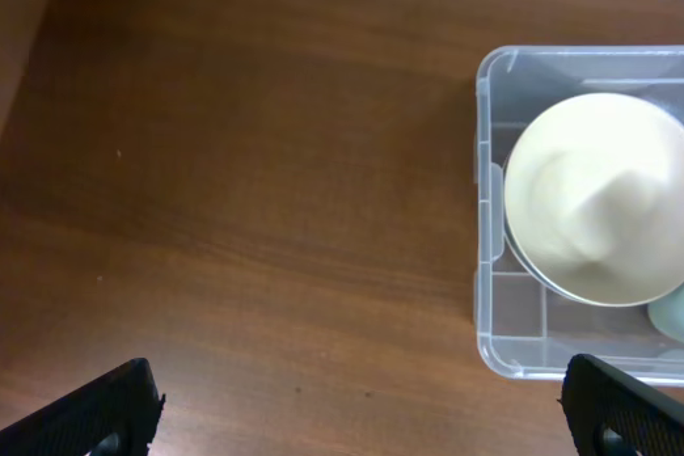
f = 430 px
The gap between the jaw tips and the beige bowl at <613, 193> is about 44.4 centimetres.
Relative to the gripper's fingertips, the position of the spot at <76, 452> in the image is lower.
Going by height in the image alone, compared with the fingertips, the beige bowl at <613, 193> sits higher.
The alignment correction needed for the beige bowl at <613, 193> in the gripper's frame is 26.1 centimetres to the right and 9.0 centimetres down.
